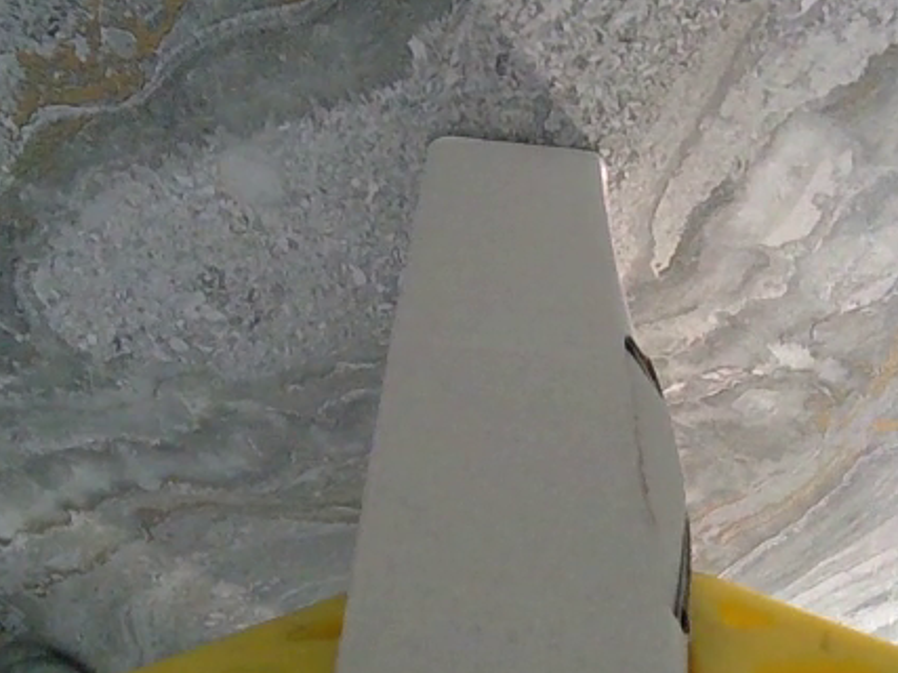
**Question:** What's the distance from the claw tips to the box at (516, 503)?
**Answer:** I'd put it at 0.021 m.

